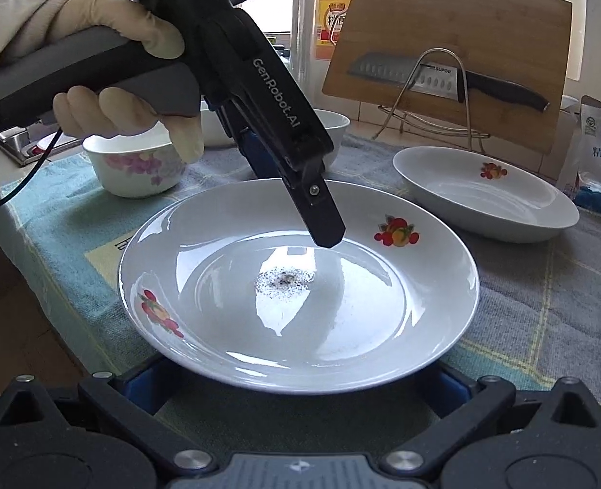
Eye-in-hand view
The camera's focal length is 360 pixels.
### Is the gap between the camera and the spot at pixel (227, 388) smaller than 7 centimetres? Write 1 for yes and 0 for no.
0

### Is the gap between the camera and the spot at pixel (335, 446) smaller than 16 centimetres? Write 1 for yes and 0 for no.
1

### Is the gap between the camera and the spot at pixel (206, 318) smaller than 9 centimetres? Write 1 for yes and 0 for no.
0

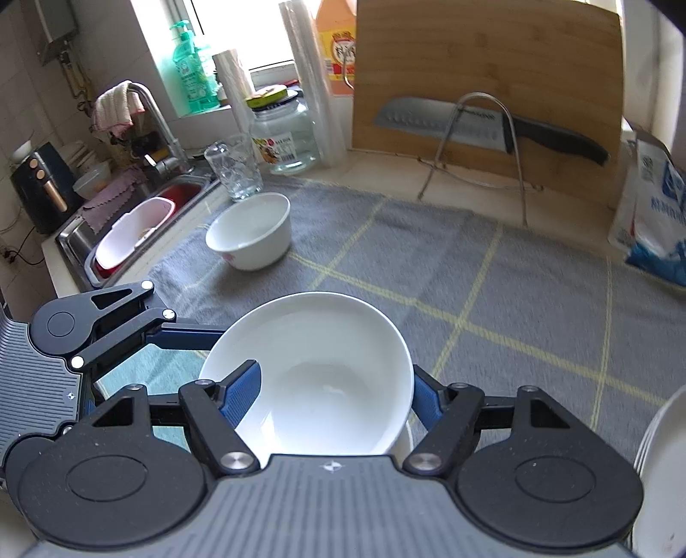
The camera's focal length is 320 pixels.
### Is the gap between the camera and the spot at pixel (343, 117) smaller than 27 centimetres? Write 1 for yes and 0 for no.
0

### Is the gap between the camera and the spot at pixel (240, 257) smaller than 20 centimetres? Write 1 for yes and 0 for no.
0

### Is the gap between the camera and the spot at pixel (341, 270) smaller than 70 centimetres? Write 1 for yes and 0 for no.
1

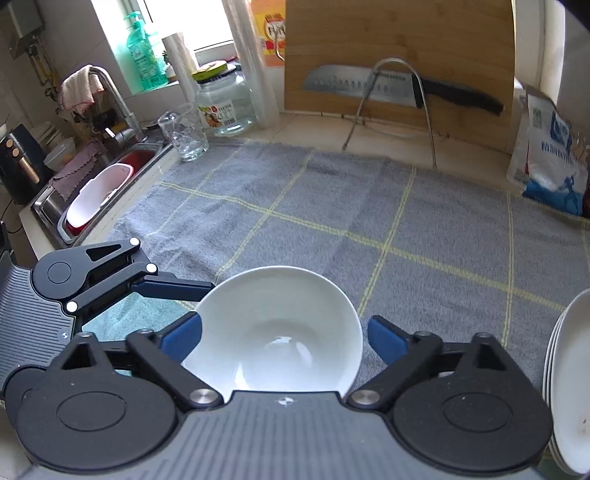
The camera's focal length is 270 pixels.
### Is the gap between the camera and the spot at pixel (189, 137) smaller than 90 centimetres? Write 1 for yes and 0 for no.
1

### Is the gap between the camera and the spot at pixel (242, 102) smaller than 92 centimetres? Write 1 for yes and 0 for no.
1

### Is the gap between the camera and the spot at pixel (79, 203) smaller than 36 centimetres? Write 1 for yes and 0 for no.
0

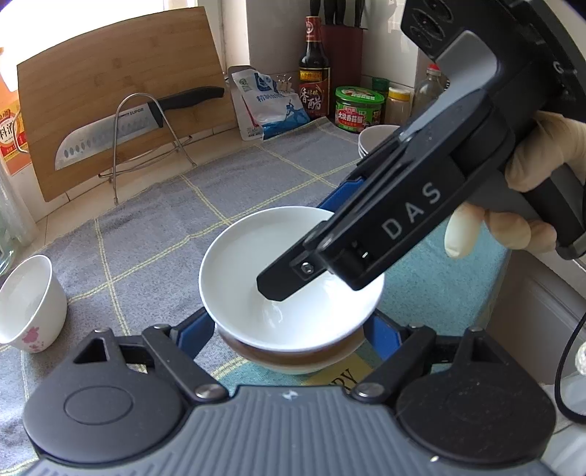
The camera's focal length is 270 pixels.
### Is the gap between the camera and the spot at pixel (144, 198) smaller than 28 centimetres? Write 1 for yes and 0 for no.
0

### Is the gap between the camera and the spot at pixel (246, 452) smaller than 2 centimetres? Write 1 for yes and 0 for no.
0

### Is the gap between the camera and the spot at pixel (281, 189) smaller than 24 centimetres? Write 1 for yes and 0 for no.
0

